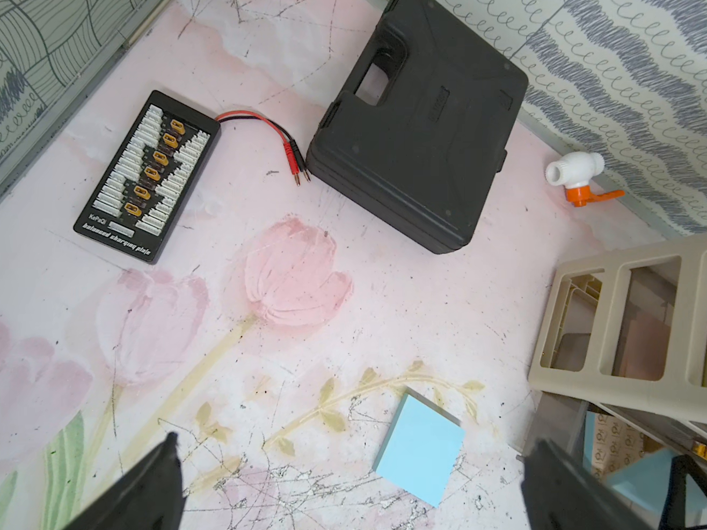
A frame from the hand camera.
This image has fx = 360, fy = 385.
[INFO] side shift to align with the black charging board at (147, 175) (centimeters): left: 19
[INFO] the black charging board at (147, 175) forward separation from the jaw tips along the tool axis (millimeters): 262
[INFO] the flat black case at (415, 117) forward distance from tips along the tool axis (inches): 13
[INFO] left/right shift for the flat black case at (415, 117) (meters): right: 0.06
